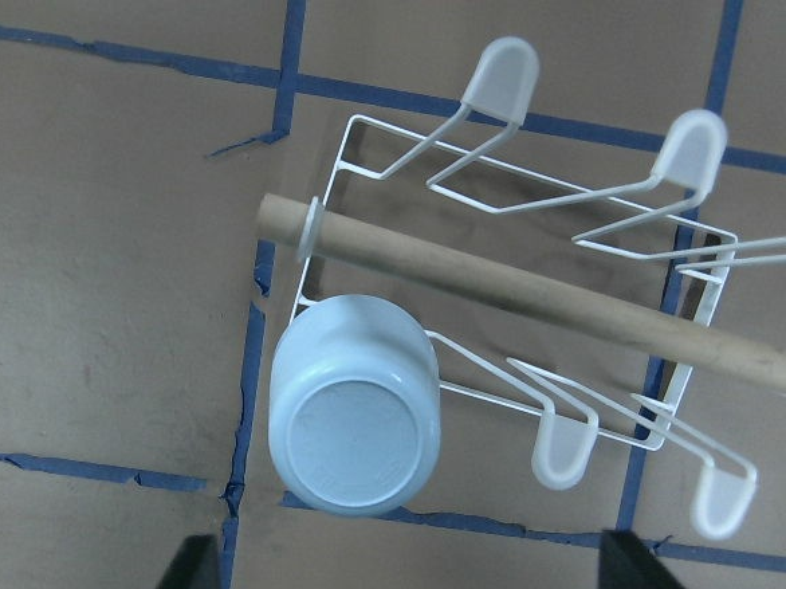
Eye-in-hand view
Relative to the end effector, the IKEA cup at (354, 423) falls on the left.
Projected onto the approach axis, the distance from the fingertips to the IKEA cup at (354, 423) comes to 1.7 inches.
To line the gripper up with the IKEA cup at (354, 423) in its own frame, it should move 0.5 inches to the left and 0.9 inches up.
